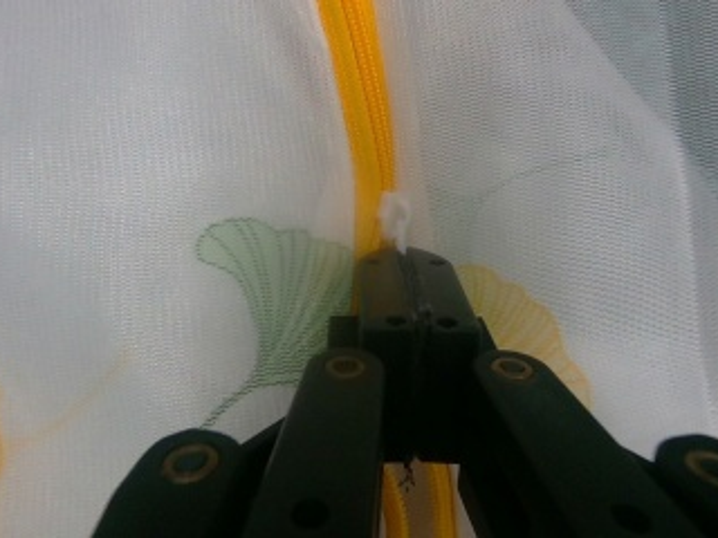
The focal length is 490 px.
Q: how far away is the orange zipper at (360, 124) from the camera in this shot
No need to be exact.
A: around 101 mm
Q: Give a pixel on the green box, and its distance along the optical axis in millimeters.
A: I can't answer that: there isn't a green box in the photo.
